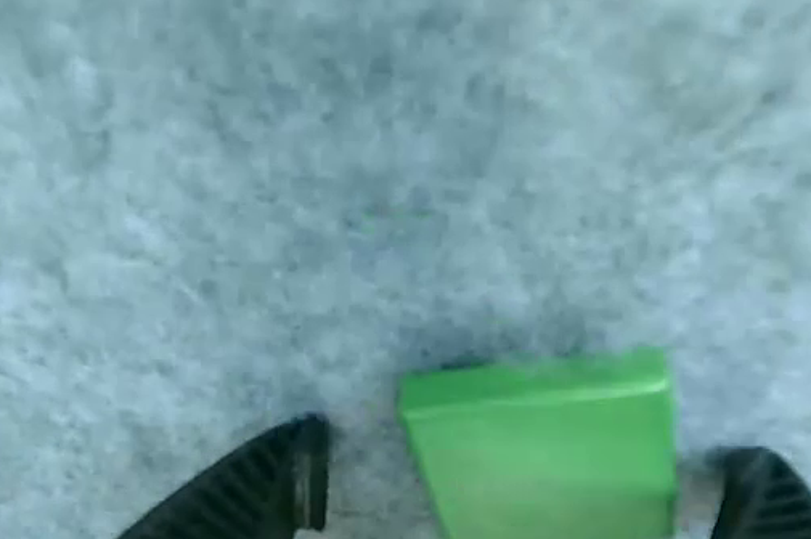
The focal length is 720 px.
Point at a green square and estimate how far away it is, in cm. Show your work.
Location: (545, 456)
Edge pixels: (421, 470), (671, 443)
Apparent size = sqrt((671 - 421)^2 + (470 - 443)^2) = 251 px
True size ≈ 3.4 cm
Depth = focal length * true size / apparent size = 720 * 3.4 / 251 = 9.8 cm
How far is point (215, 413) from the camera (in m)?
0.114
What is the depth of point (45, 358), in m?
0.111
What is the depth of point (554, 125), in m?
0.084
